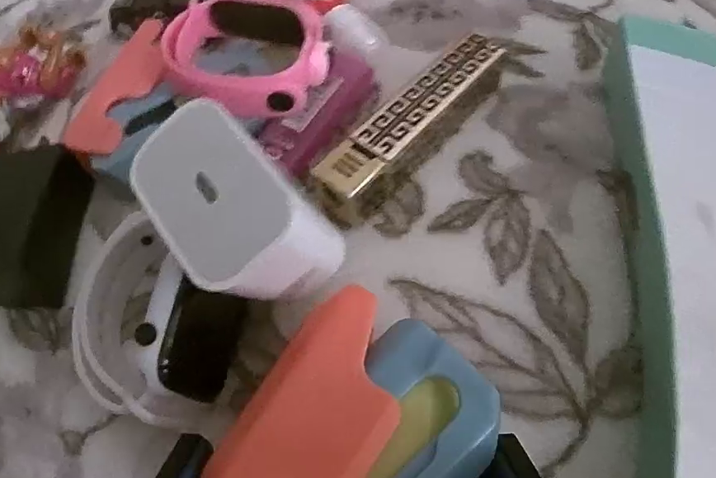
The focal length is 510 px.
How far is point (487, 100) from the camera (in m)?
0.162
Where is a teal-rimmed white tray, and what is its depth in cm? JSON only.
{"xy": [643, 183], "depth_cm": 11.9}
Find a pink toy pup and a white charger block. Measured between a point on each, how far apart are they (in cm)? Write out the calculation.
Pink toy pup: at (2, 97), depth ≈ 16.7 cm
White charger block: at (225, 204), depth ≈ 9.8 cm
Difference in the image plane ≈ 14.0 cm
Depth difference = 16.7 − 9.8 = 6.9 cm
Distance = √(difference in the image plane² + depth difference²) = √(14.0² + 6.9²) = 15.6 cm
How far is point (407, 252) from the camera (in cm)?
14.6
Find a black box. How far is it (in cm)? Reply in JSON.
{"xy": [24, 234], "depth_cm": 13.3}
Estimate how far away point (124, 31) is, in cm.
19.6
